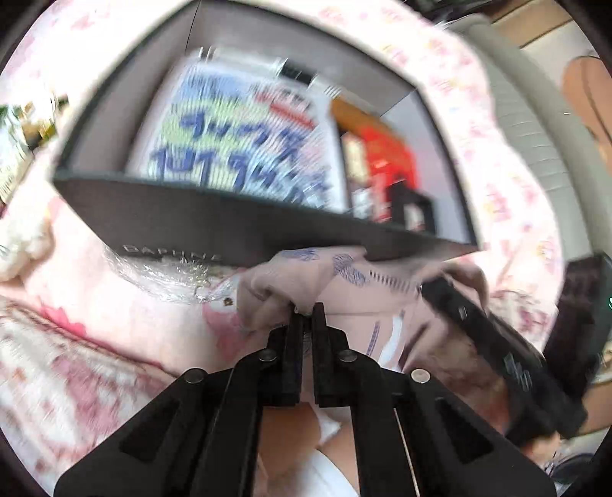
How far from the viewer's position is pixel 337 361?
0.073m

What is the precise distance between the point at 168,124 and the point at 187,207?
100 mm

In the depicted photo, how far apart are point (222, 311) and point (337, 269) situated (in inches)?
3.33

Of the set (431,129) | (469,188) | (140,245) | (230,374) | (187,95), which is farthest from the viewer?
(469,188)

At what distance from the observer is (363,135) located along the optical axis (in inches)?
8.63

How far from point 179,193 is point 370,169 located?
0.598 feet

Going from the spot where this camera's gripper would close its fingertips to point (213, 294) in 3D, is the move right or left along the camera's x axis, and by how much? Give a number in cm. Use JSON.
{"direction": "left", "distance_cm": 6.3}

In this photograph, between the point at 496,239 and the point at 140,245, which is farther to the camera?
the point at 496,239

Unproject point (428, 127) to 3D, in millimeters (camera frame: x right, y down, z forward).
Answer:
(155, -152, 235)

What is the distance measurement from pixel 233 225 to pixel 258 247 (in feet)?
0.097

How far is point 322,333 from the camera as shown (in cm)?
9.1

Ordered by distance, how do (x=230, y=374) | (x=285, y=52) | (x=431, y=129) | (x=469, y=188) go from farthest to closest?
(x=469, y=188) → (x=431, y=129) → (x=285, y=52) → (x=230, y=374)

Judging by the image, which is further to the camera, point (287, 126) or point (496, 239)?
point (496, 239)

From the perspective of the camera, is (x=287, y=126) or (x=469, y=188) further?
(x=469, y=188)

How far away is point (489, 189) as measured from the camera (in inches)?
13.94

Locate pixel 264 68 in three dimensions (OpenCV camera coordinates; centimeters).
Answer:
(-4.2, -19.4, 19.4)

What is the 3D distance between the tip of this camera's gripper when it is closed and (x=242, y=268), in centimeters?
6.0

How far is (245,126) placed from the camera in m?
0.165

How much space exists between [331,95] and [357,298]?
0.224 m

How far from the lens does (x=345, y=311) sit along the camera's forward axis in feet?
0.422

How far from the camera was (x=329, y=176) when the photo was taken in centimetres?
19.3

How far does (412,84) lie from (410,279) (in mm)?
281

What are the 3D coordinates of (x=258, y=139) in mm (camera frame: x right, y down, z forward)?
(-36, -86, 169)

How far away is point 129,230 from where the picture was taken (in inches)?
4.06

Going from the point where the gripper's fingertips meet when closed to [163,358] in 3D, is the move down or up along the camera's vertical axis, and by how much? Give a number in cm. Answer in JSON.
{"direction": "down", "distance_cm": 3.9}

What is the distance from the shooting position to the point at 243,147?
0.528 feet

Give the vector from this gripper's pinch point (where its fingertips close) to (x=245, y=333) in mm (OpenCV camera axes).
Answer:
(-40, 24, 21)
